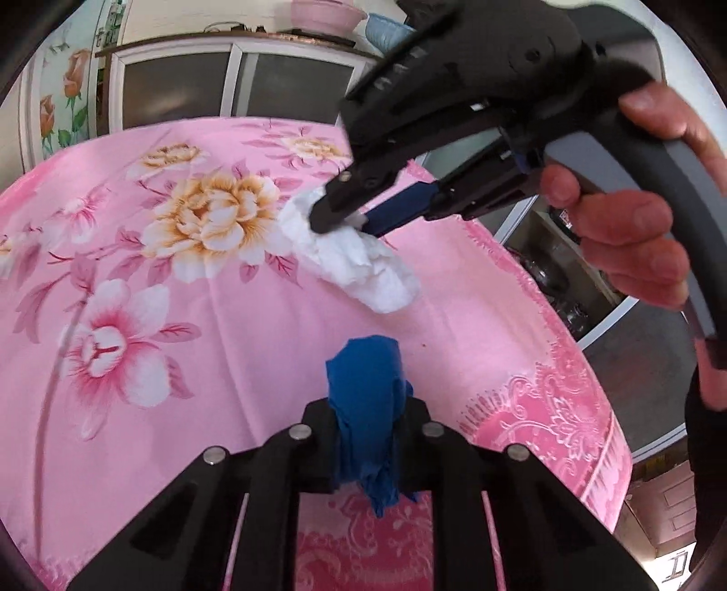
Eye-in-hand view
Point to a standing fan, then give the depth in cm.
No standing fan in view.
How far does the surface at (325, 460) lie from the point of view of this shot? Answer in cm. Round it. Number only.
7
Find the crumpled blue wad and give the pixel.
(368, 400)
